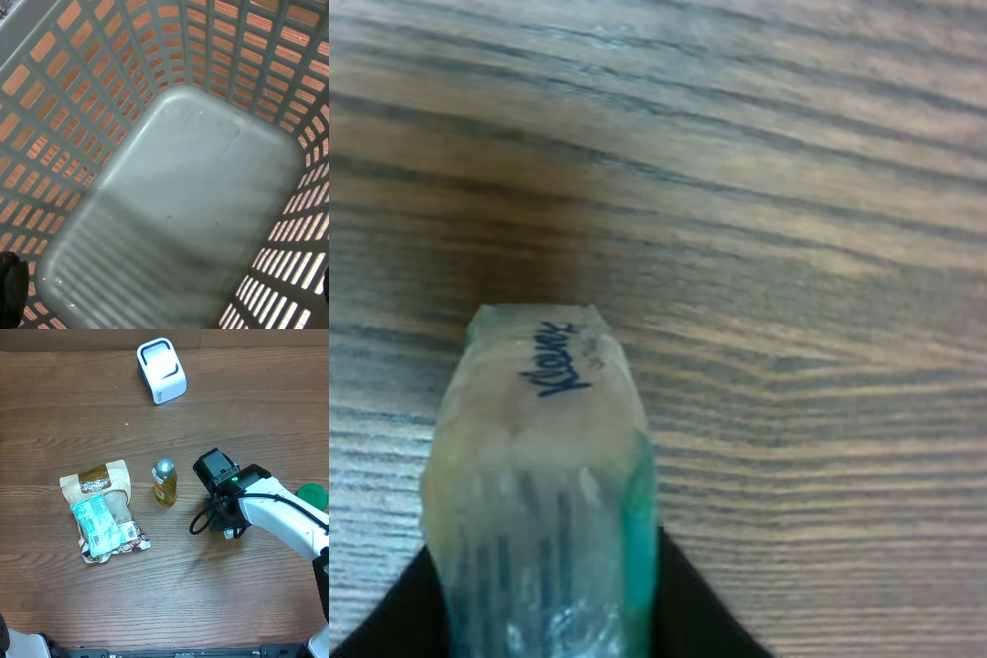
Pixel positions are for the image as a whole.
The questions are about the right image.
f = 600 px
1. How far away does the wooden table near (905, 220) sit from the point where this was shot? I need it in cm. Number only.
11.9
2. How far away does pixel (584, 263) sit from the point where this was shot? I need it in cm. Number only.
10.7
3. How far away does pixel (900, 631) sit from the point where this was shot? I need it in cm. Number only.
15.1
4. How far away does pixel (762, 547) sit from the point where this was shot? I need it in cm. Number only.
13.4
